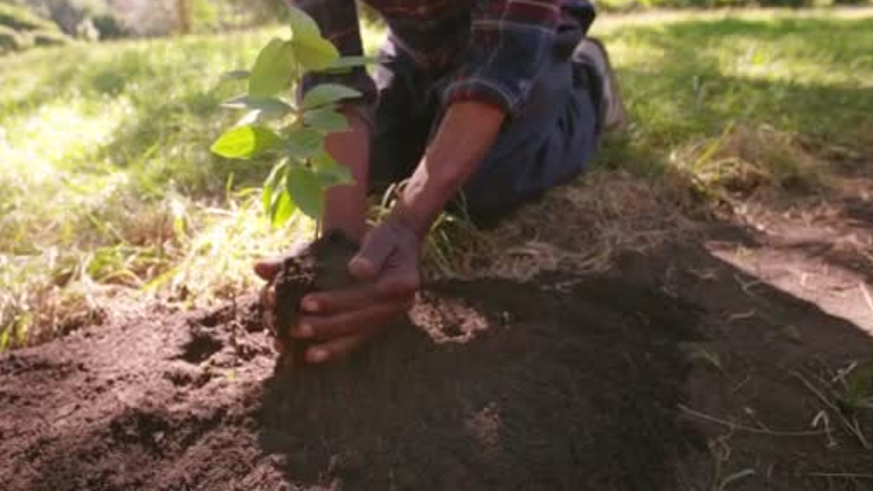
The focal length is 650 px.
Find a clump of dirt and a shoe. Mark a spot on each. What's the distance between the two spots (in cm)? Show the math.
Clump of dirt: at (305, 282), depth ≈ 57.1 cm
Shoe: at (605, 83), depth ≈ 112.5 cm
Offset in the image plane ≈ 53.6 cm
Depth offset = 112.5 − 57.1 = 55.4 cm
Distance = √(offset in the image plane² + depth offset²) = √(53.6² + 55.4²) = 77.1 cm
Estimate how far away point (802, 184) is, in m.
1.041
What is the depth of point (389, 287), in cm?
57.7
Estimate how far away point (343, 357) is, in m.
0.580
